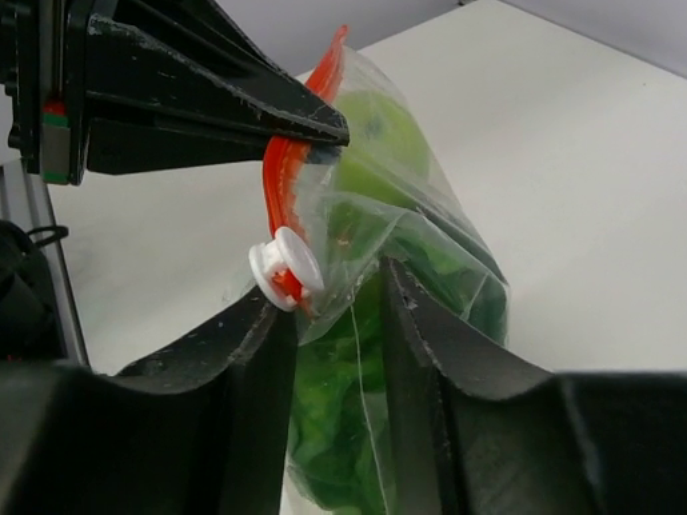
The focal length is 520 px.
How far in front of the tool tip does the lime-green fruit sit along the gripper's pointing direction, ignoring sideways offset?
5.2 cm

Sideways adjustment for the lime-green fruit?
right: 1.6 cm

